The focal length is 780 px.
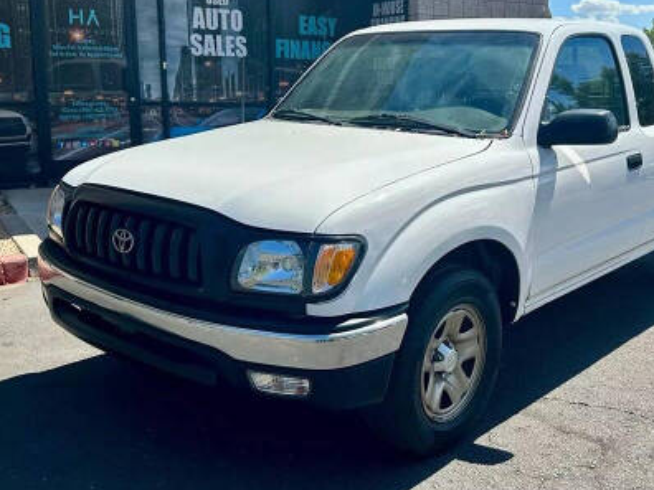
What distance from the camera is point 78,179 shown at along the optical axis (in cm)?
368

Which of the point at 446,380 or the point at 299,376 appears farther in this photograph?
the point at 446,380

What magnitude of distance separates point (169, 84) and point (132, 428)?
8007 millimetres

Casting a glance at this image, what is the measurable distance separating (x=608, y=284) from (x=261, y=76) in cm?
694

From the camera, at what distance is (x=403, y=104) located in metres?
4.08

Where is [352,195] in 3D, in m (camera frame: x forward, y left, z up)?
(2.96, -0.10, 0.19)

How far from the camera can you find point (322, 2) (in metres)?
12.0

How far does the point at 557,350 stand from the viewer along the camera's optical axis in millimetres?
4775

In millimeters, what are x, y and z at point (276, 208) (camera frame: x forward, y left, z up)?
(2931, 187, 137)

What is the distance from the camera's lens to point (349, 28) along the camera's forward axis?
485 inches

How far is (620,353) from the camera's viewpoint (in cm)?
472

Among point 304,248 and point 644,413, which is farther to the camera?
point 644,413

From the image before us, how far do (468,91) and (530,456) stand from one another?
5.96 feet

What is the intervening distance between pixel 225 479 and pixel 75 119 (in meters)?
8.16

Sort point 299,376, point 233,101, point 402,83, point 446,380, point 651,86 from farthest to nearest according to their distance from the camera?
point 233,101 > point 651,86 > point 402,83 > point 446,380 > point 299,376

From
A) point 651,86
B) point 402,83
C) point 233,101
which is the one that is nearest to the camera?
point 402,83

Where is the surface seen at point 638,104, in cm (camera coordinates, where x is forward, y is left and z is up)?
(482, -198, 89)

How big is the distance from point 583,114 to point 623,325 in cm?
215

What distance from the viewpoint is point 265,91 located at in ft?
38.6

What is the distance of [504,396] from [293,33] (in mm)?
8831

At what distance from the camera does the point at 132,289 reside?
3.23 metres

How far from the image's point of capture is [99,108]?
1058cm

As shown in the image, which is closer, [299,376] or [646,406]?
[299,376]
